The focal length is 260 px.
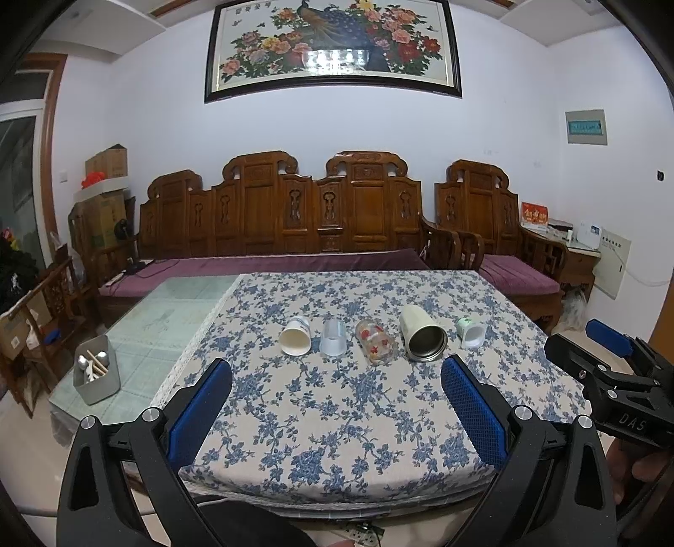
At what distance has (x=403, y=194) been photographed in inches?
61.45

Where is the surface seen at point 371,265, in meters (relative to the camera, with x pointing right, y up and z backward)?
(0.186, 0.110, -1.381)

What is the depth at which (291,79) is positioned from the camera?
1303 millimetres

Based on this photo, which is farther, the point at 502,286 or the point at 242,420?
the point at 502,286

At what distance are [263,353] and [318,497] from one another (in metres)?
0.347

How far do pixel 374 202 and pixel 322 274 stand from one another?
2.678 ft

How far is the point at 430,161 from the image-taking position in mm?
1519

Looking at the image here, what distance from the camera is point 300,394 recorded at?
454 millimetres

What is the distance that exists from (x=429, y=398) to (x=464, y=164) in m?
1.644

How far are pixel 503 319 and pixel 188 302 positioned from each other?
3.382 feet

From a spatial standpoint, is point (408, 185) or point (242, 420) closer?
point (242, 420)

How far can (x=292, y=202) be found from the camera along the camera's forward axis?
1584mm

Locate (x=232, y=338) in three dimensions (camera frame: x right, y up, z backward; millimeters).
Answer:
(-263, -133, -610)

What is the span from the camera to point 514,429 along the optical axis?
0.197 ft

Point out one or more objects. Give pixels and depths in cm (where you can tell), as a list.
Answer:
- flowered tablecloth [337, 412]: 41.4 cm
- small white-green cup [471, 333]: 55.0 cm
- white paper cup [296, 335]: 54.9 cm
- carved wooden sofa [303, 219]: 160.4 cm
- cream metal tumbler [422, 340]: 52.9 cm
- clear plastic cup [334, 337]

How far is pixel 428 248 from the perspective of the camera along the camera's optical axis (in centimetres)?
143.5

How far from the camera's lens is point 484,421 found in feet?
0.233

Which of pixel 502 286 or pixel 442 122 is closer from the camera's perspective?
pixel 502 286
